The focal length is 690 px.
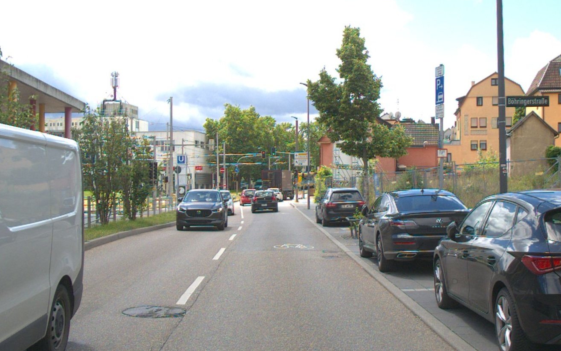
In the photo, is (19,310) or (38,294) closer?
(19,310)

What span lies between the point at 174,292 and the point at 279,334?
3.22 meters

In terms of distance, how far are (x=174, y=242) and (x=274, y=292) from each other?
9.15m

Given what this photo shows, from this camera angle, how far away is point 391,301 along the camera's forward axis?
947cm

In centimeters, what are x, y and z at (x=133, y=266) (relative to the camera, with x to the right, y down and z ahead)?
(-284, 167, 1332)

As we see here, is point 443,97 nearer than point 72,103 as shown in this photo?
Yes

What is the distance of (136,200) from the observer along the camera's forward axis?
2675 centimetres

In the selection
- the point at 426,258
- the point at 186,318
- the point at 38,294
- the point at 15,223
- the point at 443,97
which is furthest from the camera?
the point at 443,97

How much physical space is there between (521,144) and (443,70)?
40805 mm

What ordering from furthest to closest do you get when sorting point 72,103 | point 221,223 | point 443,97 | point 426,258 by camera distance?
point 72,103 > point 221,223 > point 443,97 > point 426,258

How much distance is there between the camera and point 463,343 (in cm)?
682

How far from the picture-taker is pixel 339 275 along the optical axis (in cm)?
1239

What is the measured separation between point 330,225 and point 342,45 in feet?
27.1

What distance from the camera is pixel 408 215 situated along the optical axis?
38.8 feet

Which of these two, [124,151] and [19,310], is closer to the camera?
[19,310]

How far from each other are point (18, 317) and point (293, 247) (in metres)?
13.3

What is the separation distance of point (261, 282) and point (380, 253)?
8.97 feet

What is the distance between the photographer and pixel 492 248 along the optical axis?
665 centimetres

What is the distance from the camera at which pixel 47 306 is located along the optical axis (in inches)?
216

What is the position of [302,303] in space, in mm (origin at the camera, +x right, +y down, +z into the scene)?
(301, 1648, 9311)

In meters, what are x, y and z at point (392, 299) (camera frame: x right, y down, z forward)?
(1.58, 1.66, 9.67)

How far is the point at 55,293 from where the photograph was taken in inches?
225

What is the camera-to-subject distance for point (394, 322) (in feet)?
26.5
